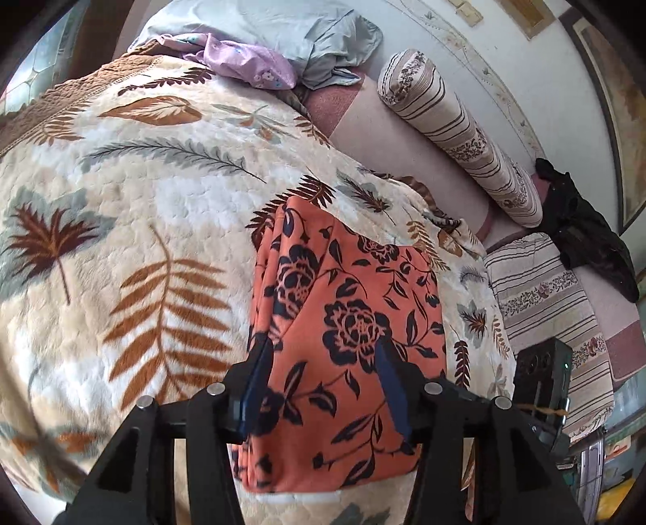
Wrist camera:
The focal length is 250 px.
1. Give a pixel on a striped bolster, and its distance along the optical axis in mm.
column 456, row 129, 466 millimetres
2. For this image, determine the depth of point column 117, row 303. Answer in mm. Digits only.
135
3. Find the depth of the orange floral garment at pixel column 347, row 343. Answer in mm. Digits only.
202
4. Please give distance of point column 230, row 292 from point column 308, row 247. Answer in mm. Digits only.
80
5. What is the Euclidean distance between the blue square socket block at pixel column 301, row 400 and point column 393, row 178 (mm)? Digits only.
not found
